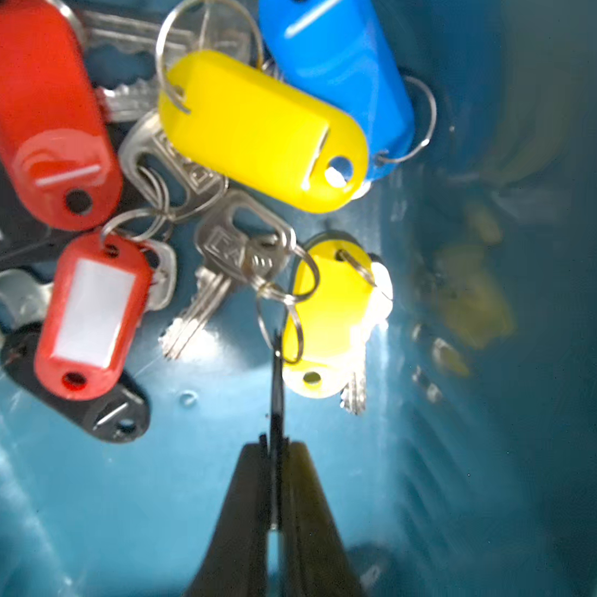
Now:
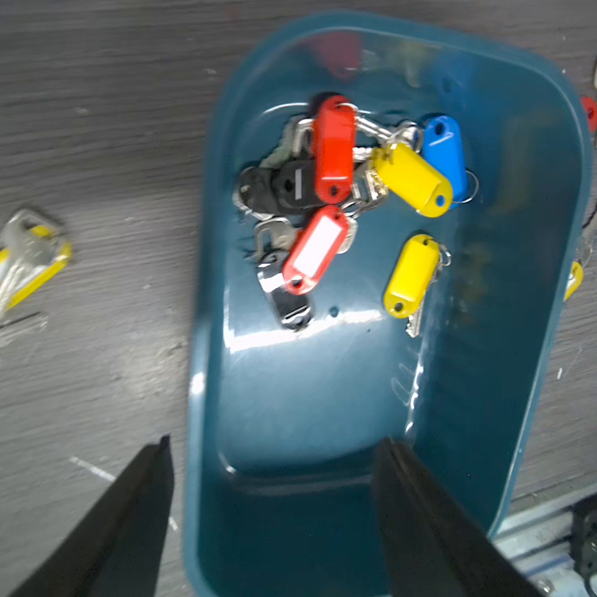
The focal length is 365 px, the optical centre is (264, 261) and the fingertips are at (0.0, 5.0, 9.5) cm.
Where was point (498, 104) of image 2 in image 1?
out of view
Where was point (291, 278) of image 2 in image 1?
[60, 378]
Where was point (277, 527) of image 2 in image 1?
out of view
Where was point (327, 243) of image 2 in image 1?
[115, 304]
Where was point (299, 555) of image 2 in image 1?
out of view
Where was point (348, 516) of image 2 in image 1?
out of view
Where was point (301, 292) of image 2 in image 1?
[94, 393]
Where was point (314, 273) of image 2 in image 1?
[108, 359]
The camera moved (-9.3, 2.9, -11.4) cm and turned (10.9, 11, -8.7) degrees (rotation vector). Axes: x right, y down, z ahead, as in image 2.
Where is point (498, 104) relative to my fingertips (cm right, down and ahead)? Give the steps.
Same point in image 1: out of view, so can't triangulate
Depth ≈ 16.3 cm
Right of the camera ≈ 10.4 cm
Down from the camera ≈ -6.5 cm
Offset = (right, down, depth) - fingertips = (10.4, -6.5, 16.3) - (0.0, 5.0, 9.5) = (10.4, -11.5, 6.8) cm
Between the fingers? no
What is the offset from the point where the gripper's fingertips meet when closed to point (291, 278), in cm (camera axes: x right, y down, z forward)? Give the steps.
Same point in image 1: (60, 378)
Lens distortion: small
Without the rotation = (60, 378) rotated by (-10.9, -11, 8.7) degrees = (-95, 439)
Disparity in x = -95 - 291 = -386 px
Pixels from centre = -95 - 264 = -359 px
Depth = (focal length * move right - pixels from centre * move ahead) / disparity = (365 * (-9.3) - (-359) * (-11.4)) / (-386) = (-3394.5 - 4092.6) / (-386) = -7487.1 / (-386) = 19.4 cm
Right of the camera = (x - centre x) * depth / focal length = (291 - 264) * 19.4 / 365 = 1.4 cm
Down from the camera = (y - centre y) * depth / focal length = (278 - 261) * 19.4 / 365 = 0.9 cm
Offset = (right, down, depth) - fingertips = (1.4, 0.9, 19.4) - (0.0, 5.0, 9.5) = (1.4, -4.1, 9.9) cm
Between the fingers? no
